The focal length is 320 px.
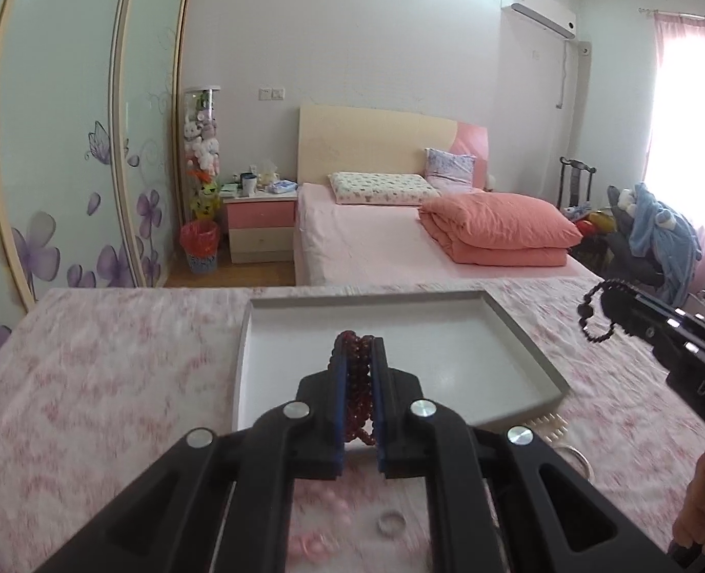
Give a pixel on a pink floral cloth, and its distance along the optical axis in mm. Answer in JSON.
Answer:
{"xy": [103, 373], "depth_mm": 269}

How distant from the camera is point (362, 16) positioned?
5.264 feet

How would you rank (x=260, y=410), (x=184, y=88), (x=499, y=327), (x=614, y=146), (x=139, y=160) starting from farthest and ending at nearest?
1. (x=614, y=146)
2. (x=184, y=88)
3. (x=139, y=160)
4. (x=499, y=327)
5. (x=260, y=410)

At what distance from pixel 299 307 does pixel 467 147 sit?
2.318m

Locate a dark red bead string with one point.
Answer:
(357,378)

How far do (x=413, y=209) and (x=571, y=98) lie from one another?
2.298 meters

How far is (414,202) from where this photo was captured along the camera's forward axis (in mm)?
1858

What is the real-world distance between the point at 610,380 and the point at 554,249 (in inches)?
46.23

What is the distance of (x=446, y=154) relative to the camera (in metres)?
2.072

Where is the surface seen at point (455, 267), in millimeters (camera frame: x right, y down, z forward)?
(424, -79, 1257)

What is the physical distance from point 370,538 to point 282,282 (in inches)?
69.67

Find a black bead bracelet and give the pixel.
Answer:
(588, 312)

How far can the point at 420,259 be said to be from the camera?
1291 mm

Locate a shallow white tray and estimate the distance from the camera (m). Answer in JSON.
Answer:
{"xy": [524, 337], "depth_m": 0.347}

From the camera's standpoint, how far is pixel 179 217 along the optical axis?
6.612 ft

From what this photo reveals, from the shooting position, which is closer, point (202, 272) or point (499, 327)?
point (499, 327)

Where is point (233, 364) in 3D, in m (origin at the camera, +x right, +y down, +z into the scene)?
(-0.130, 0.086, 0.320)

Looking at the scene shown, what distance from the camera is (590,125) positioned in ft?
6.774

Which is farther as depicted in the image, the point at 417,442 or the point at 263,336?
the point at 263,336

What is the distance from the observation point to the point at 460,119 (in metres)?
2.140

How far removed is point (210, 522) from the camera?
0.051 metres

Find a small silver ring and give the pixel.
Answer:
[391, 524]
